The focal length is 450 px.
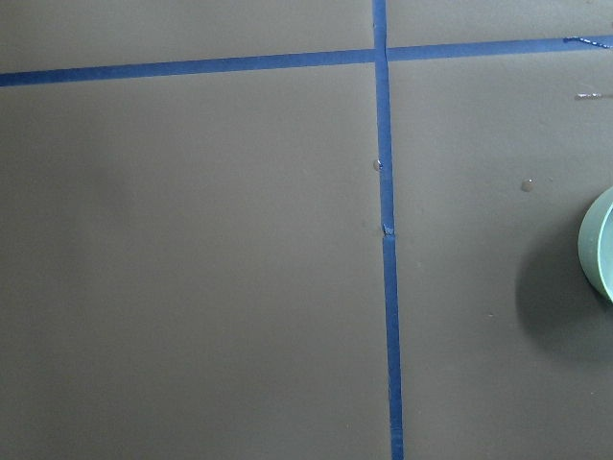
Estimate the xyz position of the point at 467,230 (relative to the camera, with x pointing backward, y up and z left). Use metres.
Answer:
(-0.344, 0.000, -0.124)

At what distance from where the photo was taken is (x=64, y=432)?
364mm

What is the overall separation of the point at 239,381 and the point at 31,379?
170 millimetres

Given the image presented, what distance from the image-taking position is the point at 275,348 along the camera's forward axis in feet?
1.163

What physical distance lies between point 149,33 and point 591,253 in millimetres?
365

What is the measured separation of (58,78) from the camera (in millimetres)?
342

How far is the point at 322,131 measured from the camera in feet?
1.118

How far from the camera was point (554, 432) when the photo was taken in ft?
1.159

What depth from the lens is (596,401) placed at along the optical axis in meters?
0.351

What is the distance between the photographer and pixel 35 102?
34.4 cm

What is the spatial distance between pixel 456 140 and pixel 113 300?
294 mm

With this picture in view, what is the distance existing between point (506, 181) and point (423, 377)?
0.166 m

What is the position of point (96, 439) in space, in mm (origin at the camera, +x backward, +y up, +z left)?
(-364, -171, 172)

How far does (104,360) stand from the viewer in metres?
0.359

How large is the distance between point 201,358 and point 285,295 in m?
0.085

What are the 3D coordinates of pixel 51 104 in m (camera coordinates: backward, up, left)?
(-0.344, 0.097, 0.197)

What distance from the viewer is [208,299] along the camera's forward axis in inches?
13.89

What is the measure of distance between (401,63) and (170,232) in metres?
0.219
